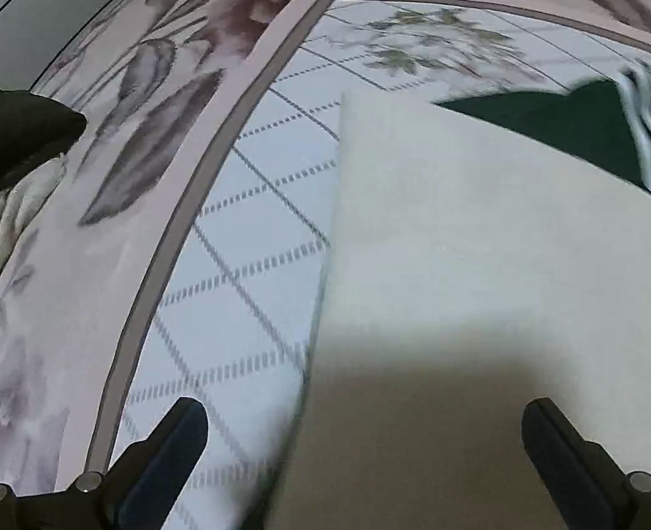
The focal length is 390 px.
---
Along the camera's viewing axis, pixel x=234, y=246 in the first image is 23 cm out.
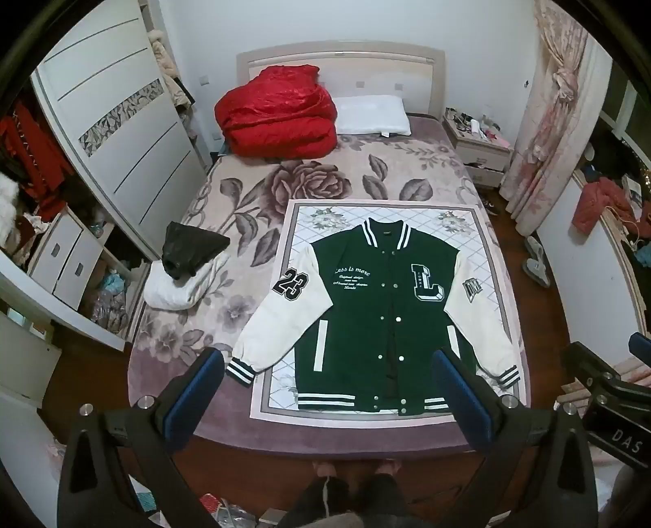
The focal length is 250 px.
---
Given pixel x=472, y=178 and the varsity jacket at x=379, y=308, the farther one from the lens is pixel x=472, y=178.
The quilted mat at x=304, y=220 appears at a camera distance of 97 cm.
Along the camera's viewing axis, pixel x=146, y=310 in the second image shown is 80 cm out.
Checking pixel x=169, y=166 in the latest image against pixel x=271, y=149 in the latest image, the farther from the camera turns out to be pixel x=169, y=166 in the latest image.
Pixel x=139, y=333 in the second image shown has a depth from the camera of 75 cm.
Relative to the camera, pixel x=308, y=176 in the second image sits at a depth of 112 cm.
